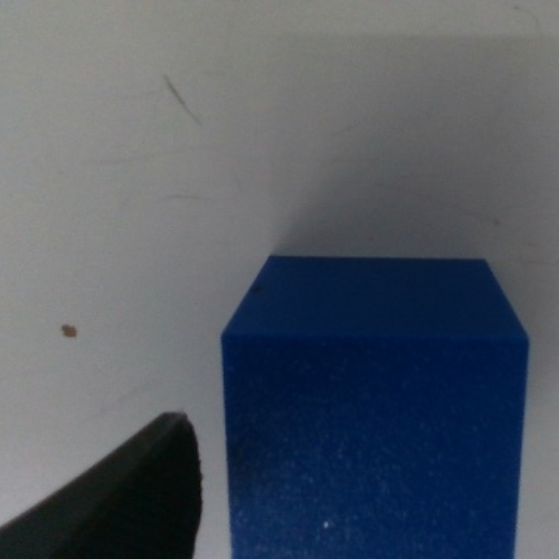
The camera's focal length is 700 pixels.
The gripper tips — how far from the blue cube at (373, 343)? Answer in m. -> approx. 0.022m
